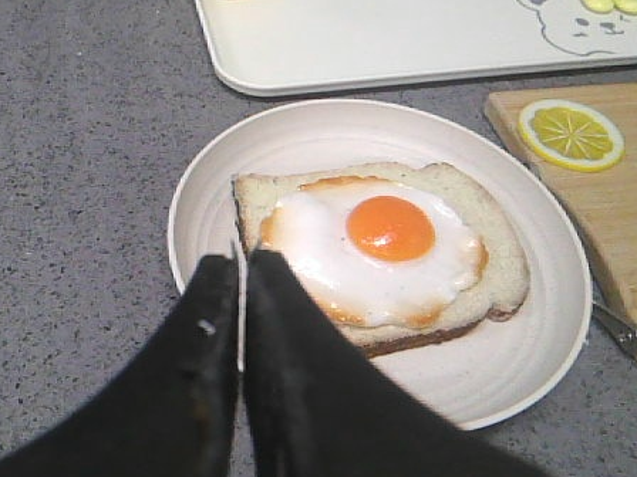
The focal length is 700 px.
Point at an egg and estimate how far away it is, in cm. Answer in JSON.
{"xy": [383, 253], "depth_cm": 32.4}
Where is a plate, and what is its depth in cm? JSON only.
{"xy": [484, 376], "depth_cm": 30.4}
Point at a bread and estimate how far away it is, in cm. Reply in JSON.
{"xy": [499, 291], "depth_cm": 32.3}
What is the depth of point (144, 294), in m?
0.33
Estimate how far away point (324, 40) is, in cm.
49.5
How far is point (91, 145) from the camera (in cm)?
40.6
